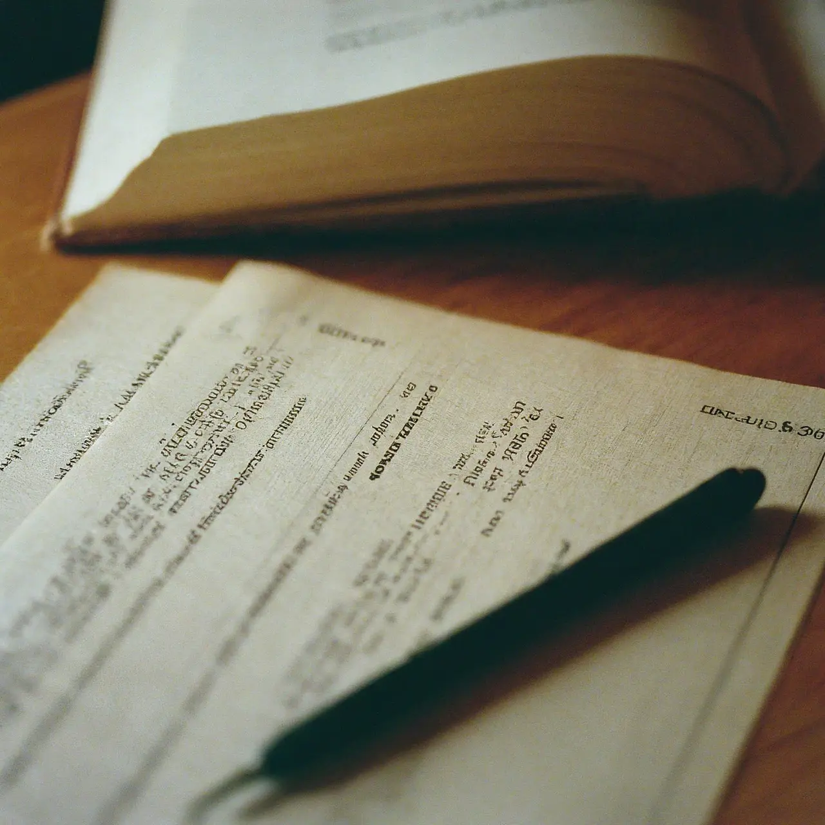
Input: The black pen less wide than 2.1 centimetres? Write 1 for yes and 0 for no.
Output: 1
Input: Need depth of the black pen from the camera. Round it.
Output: 24 centimetres
